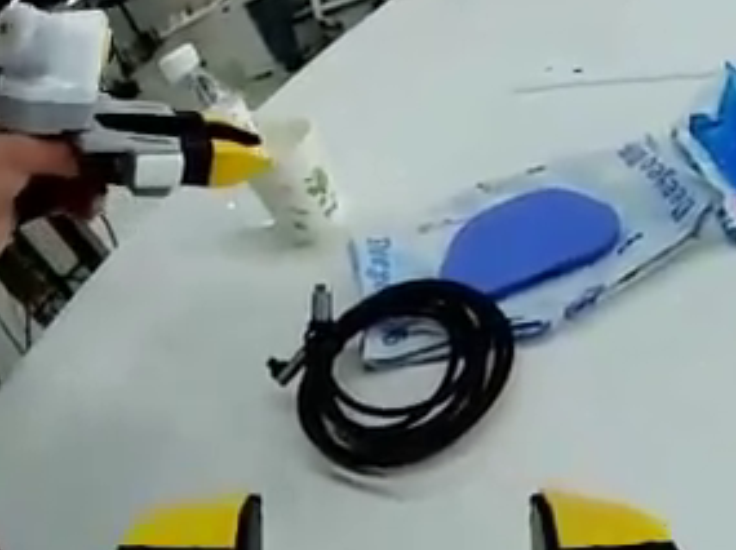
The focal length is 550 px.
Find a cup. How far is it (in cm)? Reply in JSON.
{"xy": [298, 197], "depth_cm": 41.0}
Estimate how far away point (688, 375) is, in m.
0.214
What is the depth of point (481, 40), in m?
0.639
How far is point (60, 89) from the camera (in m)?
0.250
